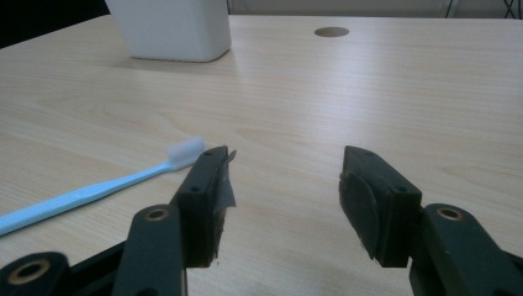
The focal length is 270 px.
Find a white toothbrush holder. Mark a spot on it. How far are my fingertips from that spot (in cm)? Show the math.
Where the fingertips would meet: pixel (282, 163), depth ≈ 11.2 cm
White toothbrush holder: pixel (177, 30), depth ≈ 31.3 cm
Ahead = object depth − fingertip depth = 31.3 − 11.2 = 20.1 cm
Right of the fingertips ≈ -10.7 cm
Down from the fingertips ≈ -14.4 cm
Total distance = √(ahead² + right² + down²) = √(20.1² + (-10.7)² + (-14.4)²) = 26.9 cm
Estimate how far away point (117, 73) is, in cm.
33.2
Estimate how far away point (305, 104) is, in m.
0.240
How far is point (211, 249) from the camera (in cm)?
7.5
